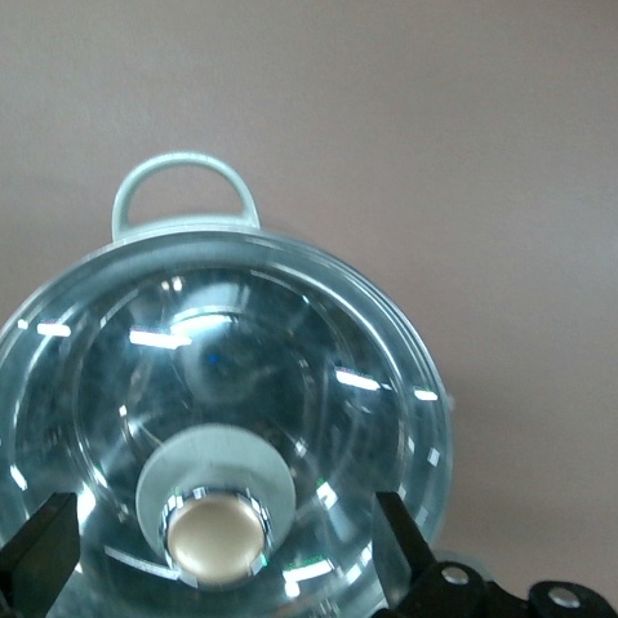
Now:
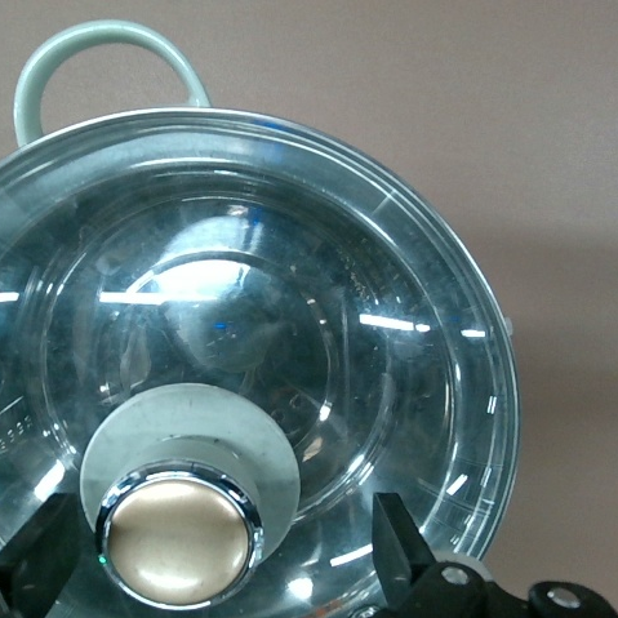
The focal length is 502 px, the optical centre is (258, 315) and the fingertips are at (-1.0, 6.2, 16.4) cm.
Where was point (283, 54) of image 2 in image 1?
[302, 158]
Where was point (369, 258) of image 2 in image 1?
[348, 331]
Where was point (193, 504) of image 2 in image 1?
[230, 514]
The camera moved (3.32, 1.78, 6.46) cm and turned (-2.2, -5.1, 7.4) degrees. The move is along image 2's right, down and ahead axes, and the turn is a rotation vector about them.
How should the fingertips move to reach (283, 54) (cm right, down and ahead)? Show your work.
In image 1: (302, 158)
Lens distortion: small
With the camera's turn undone = (302, 158) rotated by (2.2, 5.1, -7.4) degrees = (326, 127)
Disparity in y = 127 − 54 = 73 px
Pixels from centre = 127 − 315 = -188 px
Depth = (focal length × move down − pixels from centre × move ahead) / disparity = (502 × 1.78 − (-188) × 6.46) / 73 = (893.56 − (-1214.48)) / 73 = 2108.04 / 73 = 28.9 cm
Right of the camera = (x − centre x) × depth / focal length = (283 − 258) × 28.9 / 502 = 1.4 cm
Down from the camera = (y − centre y) × depth / focal length = (54 − 315) × 28.9 / 502 = -15.0 cm
Offset = (right, down, depth) − fingertips = (1.4, -15.0, 28.9) − (-1.0, 6.2, 16.4) = (2.4, -21.2, 12.5) cm
Would the fingertips close on that exact spot? no
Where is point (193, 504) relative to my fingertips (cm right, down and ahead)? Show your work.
In image 1: (230, 514)
Lens distortion: small
With the camera's turn undone = (230, 514) rotated by (2.2, 5.1, -7.4) degrees = (299, 491)
Disparity in x = 299 − 193 = 106 px
Pixels from centre = 299 − 258 = 41 px
Depth = (focal length × move right − pixels from centre × move ahead) / disparity = (502 × 3.32 − 41 × 6.46) / 106 = (1666.64 − 264.86) / 106 = 1401.78 / 106 = 13.2 cm
Right of the camera = (x − centre x) × depth / focal length = (193 − 258) × 13.2 / 502 = -1.7 cm
Down from the camera = (y − centre y) × depth / focal length = (504 − 315) × 13.2 / 502 = 5.0 cm
Offset = (right, down, depth) − fingertips = (-1.7, 5.0, 13.2) − (-1.0, 6.2, 16.4) = (-0.7, -1.2, -3.2) cm
Would the fingertips close on that exact spot? maybe
